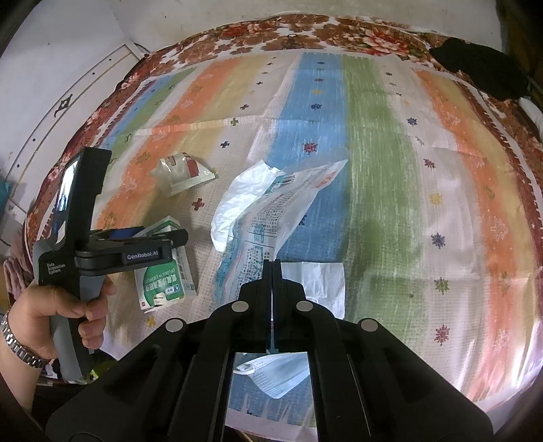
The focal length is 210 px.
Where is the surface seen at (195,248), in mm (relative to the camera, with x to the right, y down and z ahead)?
(-93, 42, 249)

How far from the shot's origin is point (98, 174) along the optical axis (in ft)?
0.405

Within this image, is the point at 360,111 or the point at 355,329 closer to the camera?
the point at 355,329

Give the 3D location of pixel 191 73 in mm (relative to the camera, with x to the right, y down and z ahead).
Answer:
(-276, -504, 579)

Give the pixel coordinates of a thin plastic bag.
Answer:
[272,218]

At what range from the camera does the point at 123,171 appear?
37.3 centimetres

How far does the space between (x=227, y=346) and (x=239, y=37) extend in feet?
3.380

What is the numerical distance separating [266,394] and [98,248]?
0.654 feet

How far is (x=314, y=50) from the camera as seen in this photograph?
510mm

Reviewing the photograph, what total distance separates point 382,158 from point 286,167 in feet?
0.476

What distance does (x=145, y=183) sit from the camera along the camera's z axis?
334 mm

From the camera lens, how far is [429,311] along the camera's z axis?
160mm

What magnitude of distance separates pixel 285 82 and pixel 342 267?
1.367 ft

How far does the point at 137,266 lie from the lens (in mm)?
146

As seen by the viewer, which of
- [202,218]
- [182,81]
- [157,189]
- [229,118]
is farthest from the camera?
[182,81]

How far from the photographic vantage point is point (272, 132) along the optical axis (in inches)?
12.81

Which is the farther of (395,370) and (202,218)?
(202,218)

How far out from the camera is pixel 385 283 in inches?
7.49
